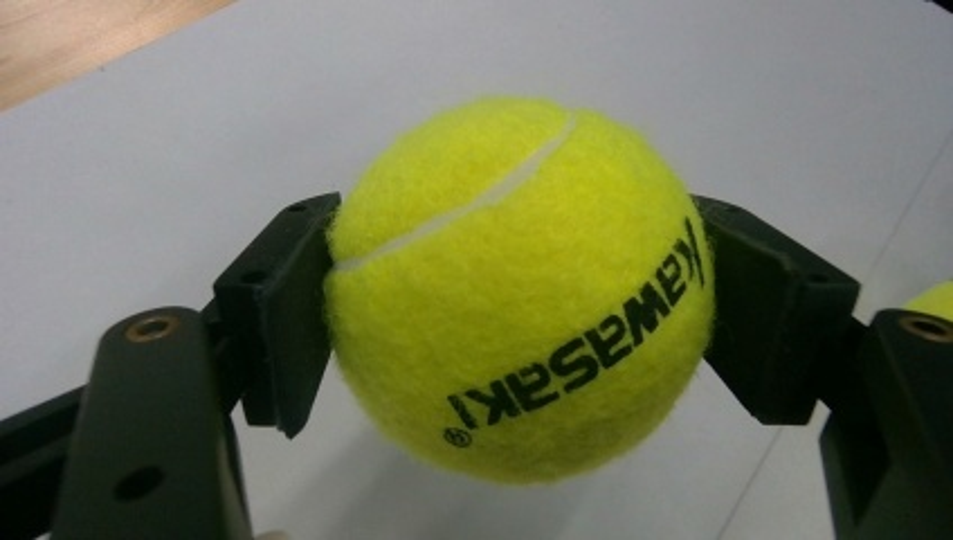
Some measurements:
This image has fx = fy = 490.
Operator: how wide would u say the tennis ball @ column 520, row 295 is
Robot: 69 mm.
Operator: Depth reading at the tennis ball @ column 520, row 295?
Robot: 73 mm.
